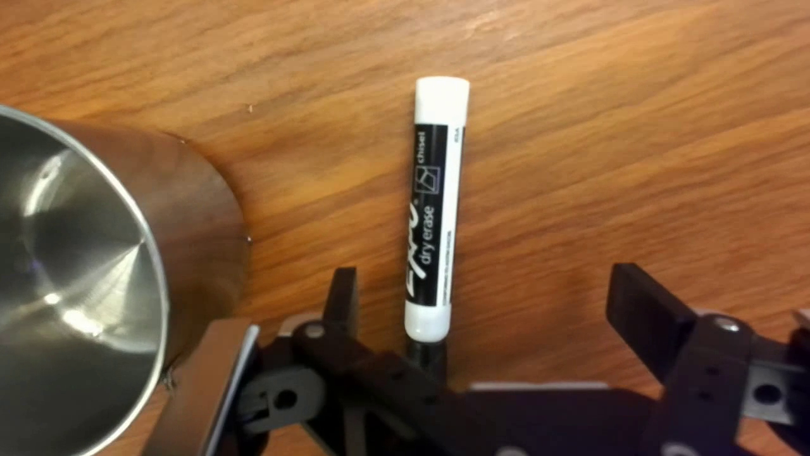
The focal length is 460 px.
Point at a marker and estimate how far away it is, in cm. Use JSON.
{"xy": [436, 202], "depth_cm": 16.3}
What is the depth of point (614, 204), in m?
0.176
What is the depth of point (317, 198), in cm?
17.8
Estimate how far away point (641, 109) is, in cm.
17.0
